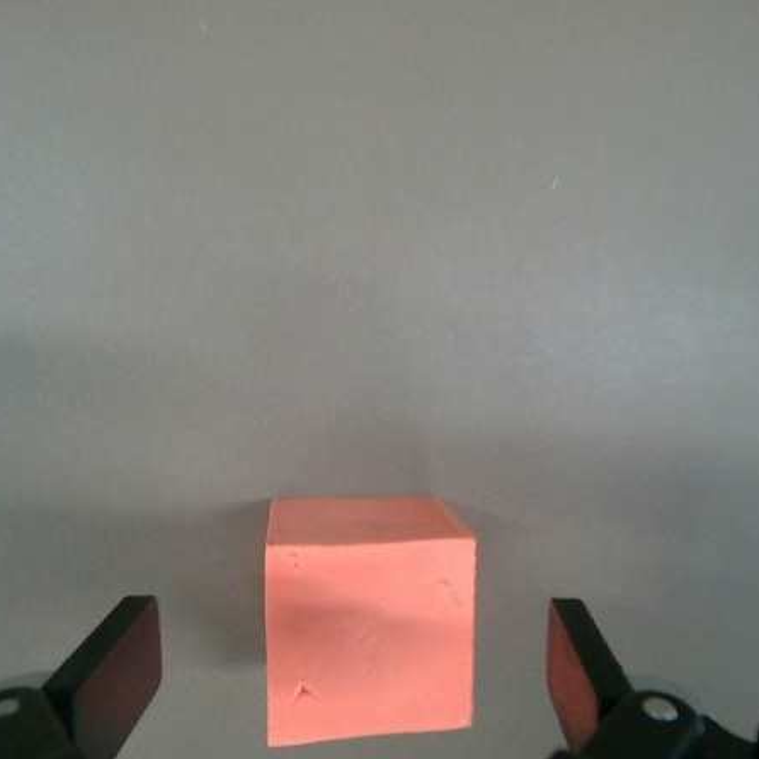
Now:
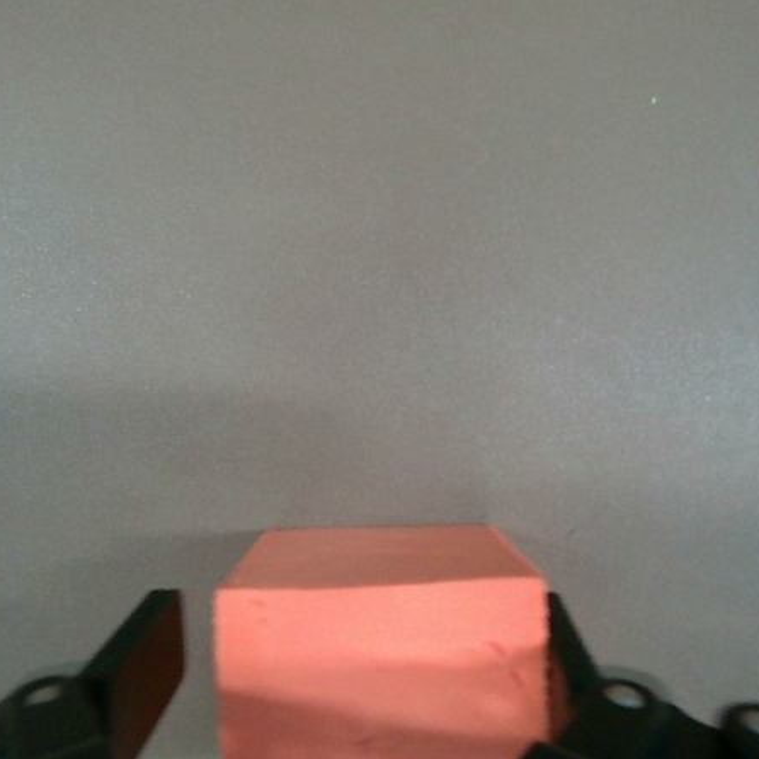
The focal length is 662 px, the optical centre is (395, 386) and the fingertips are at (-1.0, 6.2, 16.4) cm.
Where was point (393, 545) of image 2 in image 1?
[369, 512]
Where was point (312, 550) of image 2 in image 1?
[308, 516]
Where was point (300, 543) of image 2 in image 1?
[297, 511]
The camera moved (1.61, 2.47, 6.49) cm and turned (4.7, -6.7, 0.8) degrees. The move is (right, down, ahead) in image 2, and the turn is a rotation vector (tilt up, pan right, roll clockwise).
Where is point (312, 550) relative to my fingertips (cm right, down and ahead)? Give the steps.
In image 1: (308, 516)
Lens distortion: small
Without the rotation = (308, 516) rotated by (-4.7, 6.7, -0.8) degrees = (387, 573)
Shift in x = 387 − 312 = 75 px
Pixels from centre = 387 − 395 = -8 px
Depth = (focal length × move right − pixels from centre × move ahead) ÷ shift = (662 × 1.61 − (-8) × 6.49) ÷ 75 = (1065.82 − (-51.92)) ÷ 75 = 1117.74 ÷ 75 = 14.9 cm
Right of the camera = (x − centre x) × depth ÷ focal length = (312 − 395) × 14.9 ÷ 662 = -1.9 cm
Down from the camera = (y − centre y) × depth ÷ focal length = (550 − 386) × 14.9 ÷ 662 = 3.7 cm
Offset = (right, down, depth) − fingertips = (-1.9, 3.7, 14.9) − (-1.0, 6.2, 16.4) = (-0.9, -2.5, -1.5) cm
Between the fingers? no
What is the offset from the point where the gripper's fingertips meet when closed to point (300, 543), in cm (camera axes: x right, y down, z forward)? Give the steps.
In image 1: (297, 511)
Lens distortion: small
Without the rotation = (297, 511) rotated by (-4.7, 6.7, -0.8) degrees = (376, 568)
Shift in x = 376 − 300 = 76 px
Pixels from centre = 376 − 395 = -19 px
Depth = (focal length × move right − pixels from centre × move ahead) ÷ shift = (662 × 1.61 − (-19) × 6.49) ÷ 76 = (1065.82 − (-123.31)) ÷ 76 = 1189.13 ÷ 76 = 15.6 cm
Right of the camera = (x − centre x) × depth ÷ focal length = (300 − 395) × 15.6 ÷ 662 = -2.2 cm
Down from the camera = (y − centre y) × depth ÷ focal length = (543 − 386) × 15.6 ÷ 662 = 3.7 cm
Offset = (right, down, depth) − fingertips = (-2.2, 3.7, 15.6) − (-1.0, 6.2, 16.4) = (-1.2, -2.5, -0.8) cm
Between the fingers? no
